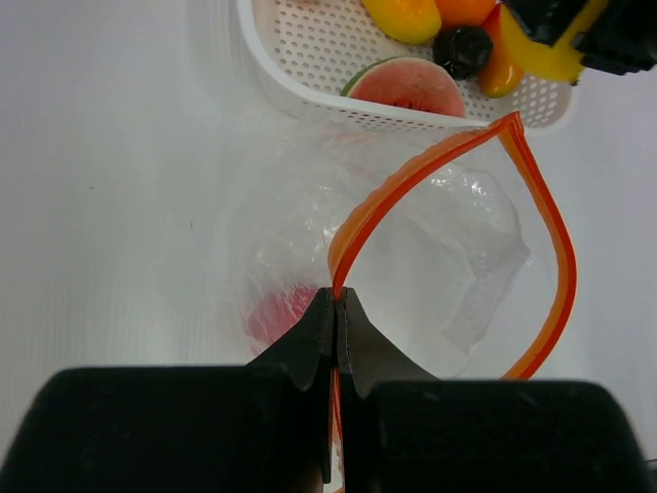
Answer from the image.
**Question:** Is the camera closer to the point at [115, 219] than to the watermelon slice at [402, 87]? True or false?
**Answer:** True

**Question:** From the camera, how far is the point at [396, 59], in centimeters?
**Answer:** The camera is 39.3 cm from the point at [396, 59].

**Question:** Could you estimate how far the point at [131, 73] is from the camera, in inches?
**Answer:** Looks like 14.1 in.

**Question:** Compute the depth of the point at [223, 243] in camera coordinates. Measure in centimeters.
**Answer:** I'd say 36.4 cm.

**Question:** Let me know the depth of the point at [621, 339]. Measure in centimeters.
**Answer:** Looks like 50.9 cm.

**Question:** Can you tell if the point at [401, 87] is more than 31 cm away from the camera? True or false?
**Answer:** True

